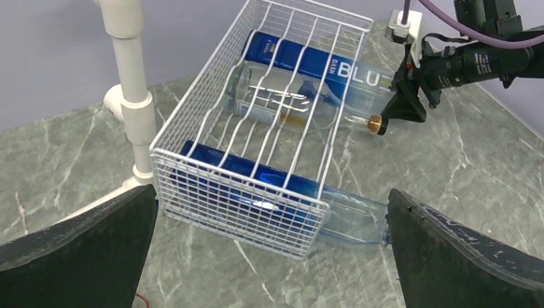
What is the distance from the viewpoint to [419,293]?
114mm

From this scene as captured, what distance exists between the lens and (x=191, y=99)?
504 mm

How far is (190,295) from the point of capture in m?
0.49

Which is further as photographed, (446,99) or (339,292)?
(446,99)

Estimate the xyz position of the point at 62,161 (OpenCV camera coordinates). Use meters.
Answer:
(-0.299, 0.011, 0.583)

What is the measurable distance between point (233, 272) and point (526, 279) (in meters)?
0.47

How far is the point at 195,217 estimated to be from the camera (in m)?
0.53

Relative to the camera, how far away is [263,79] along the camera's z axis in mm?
587

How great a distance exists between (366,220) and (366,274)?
0.07 meters

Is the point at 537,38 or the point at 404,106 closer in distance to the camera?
the point at 537,38

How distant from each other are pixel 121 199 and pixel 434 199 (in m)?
0.58

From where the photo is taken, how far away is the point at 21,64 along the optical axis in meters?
0.55

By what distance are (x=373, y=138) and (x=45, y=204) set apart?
50.2cm

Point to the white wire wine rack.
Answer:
(266, 138)

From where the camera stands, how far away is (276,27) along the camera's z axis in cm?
70.7

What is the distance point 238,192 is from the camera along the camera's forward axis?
45.2 centimetres

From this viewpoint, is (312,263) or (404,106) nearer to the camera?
(312,263)

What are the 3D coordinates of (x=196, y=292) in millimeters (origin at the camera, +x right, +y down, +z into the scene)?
(-91, 168, 493)
